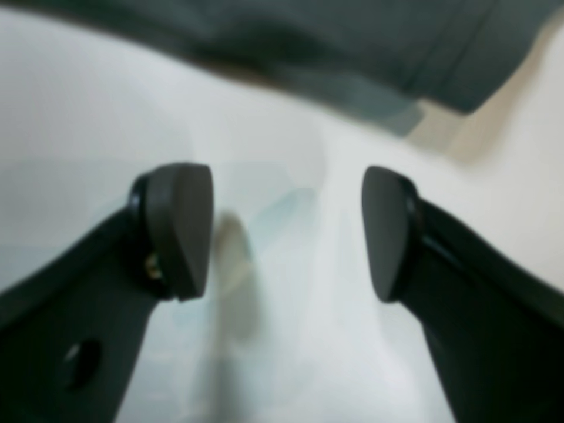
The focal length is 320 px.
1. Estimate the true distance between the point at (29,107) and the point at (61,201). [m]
They're about 0.037 m apart.
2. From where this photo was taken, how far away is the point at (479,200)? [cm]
Somewhere near 14.3 cm.
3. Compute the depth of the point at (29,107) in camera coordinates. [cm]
Somewhere near 12.3 cm.
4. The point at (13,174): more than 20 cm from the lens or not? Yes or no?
no
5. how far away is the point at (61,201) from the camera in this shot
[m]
I'd say 0.126 m.
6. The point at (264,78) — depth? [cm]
It's 13.0 cm away.
